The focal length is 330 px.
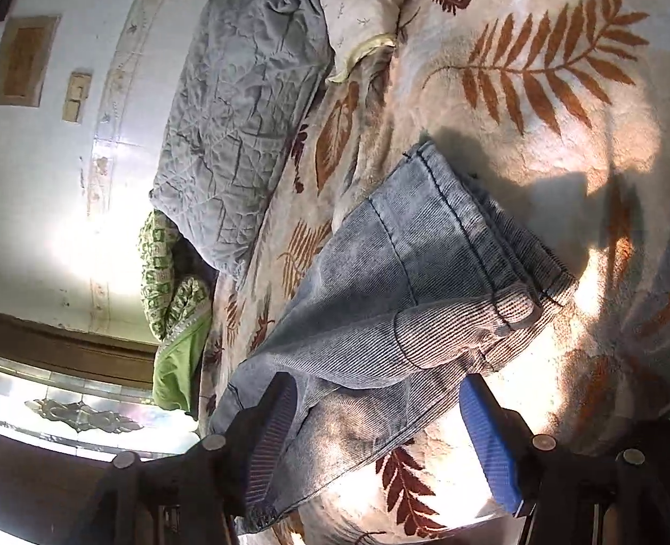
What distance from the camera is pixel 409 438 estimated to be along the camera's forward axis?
18.3cm

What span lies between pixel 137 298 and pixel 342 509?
1.41 metres

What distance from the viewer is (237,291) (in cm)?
75.4

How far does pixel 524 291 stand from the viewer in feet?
0.38

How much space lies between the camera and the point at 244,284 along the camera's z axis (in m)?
0.73

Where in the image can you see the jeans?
(411, 299)

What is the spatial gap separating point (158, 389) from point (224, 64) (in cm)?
88.2

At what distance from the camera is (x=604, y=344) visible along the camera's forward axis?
0.11 metres

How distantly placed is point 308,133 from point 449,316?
0.49 m

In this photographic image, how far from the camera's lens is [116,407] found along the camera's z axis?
109.5cm

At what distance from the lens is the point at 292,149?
22.00 inches

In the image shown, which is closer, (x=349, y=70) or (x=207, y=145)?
(x=349, y=70)

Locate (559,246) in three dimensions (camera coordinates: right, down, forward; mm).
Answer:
(110, -14, 134)

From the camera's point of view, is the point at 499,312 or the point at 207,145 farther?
the point at 207,145

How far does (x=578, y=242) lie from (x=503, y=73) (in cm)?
13.4

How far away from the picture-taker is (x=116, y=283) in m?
1.22

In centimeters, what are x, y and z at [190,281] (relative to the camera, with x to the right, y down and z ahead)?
(-41.8, 2.2, 87.8)

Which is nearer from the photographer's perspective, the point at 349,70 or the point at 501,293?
the point at 501,293
